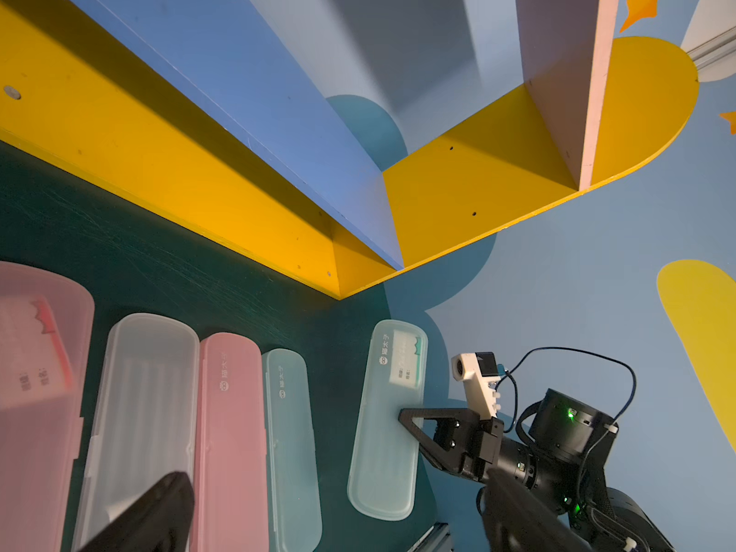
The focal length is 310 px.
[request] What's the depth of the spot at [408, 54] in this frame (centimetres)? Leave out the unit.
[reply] 55
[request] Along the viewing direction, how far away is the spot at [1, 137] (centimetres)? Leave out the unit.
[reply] 22
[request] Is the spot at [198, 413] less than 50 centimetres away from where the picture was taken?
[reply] Yes.
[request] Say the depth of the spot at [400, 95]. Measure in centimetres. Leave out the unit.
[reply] 61
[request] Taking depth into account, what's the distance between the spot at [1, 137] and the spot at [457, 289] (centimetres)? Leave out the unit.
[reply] 79
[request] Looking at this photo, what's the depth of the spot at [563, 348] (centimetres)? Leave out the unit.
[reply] 68
